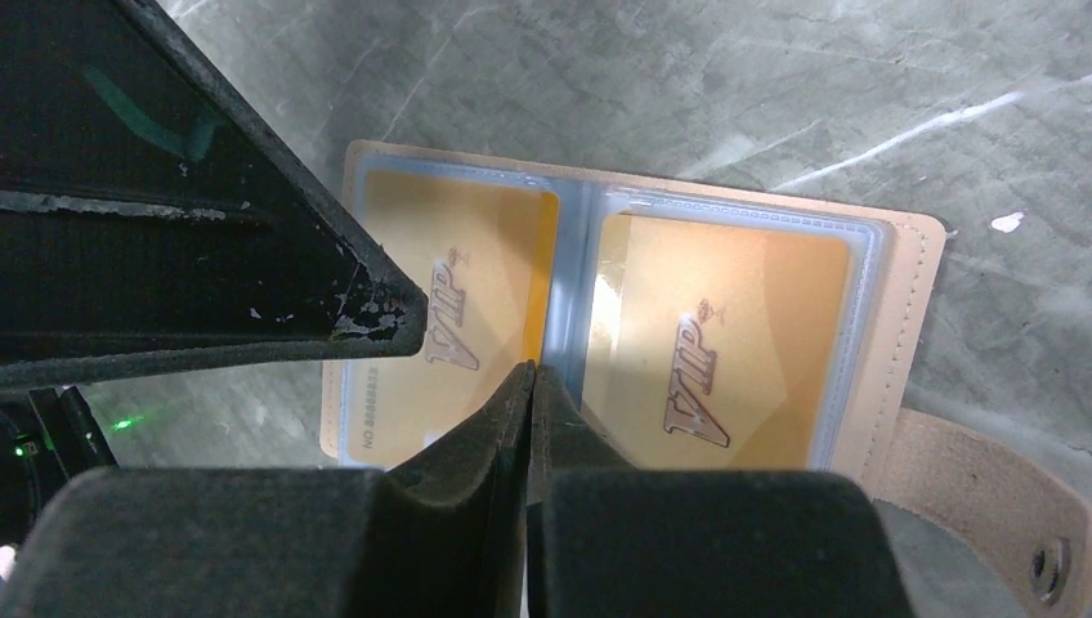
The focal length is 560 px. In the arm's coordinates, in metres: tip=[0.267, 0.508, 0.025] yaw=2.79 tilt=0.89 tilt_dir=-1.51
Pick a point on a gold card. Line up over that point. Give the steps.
Gold card: pixel (717, 301)
Spot straight below the gripper: (536, 375)
Offset right in the picture ≈ 0.047 m
Offset up in the picture ≈ 0.021 m
Picture right, in the arm's axes = (cos(yaw), sin(yaw)) = (cos(2.79), sin(2.79)) = (-0.939, 0.344)
Picture up, in the arm's axes = (-sin(yaw), cos(yaw)) = (-0.344, -0.939)
Move = offset right × picture right + offset up × picture up = 0.047 × (-0.939, 0.344) + 0.021 × (-0.344, -0.939) = (-0.051, -0.004) m
New position = tip + move = (0.267, 0.508) + (-0.051, -0.004) = (0.216, 0.504) m
Distance to move = √((-0.051)² + (-0.004)²) = 0.051 m
Lined up to begin with (within 0.02 m)? 0.051 ≥ 0.02, so no
